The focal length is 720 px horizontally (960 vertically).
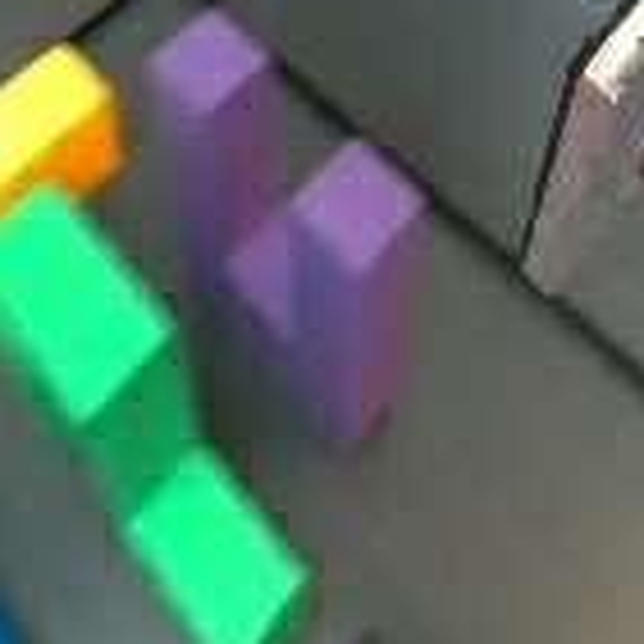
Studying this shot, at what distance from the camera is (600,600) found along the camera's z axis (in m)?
0.275

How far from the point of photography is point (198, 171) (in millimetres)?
261

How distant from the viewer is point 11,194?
0.311 meters

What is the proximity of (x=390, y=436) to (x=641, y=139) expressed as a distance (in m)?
0.201

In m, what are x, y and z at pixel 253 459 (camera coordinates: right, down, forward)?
(-0.027, 0.041, 0.296)

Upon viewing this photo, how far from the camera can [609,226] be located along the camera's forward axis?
307mm

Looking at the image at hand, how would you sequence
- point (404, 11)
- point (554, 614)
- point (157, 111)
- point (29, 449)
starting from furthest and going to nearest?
point (157, 111)
point (404, 11)
point (29, 449)
point (554, 614)

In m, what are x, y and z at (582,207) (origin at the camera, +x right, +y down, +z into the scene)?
(0.046, -0.015, 0.125)

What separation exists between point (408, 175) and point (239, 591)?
0.185m

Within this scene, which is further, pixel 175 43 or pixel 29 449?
pixel 29 449

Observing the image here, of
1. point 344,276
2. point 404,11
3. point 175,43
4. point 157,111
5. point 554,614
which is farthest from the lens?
point 157,111

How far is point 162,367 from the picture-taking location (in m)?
0.208

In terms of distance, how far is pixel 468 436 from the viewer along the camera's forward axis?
301 millimetres

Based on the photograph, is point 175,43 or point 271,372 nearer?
point 175,43

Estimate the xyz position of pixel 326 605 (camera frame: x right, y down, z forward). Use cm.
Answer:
(0.2, 7.8, 27.3)

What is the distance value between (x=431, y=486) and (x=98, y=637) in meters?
0.131

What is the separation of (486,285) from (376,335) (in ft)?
0.340

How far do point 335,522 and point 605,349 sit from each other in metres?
0.135

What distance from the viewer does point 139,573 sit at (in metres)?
0.276

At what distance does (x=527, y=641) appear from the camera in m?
0.269

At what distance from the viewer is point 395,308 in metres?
0.250

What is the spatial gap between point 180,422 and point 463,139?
176mm

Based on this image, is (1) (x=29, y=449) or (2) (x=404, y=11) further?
(2) (x=404, y=11)
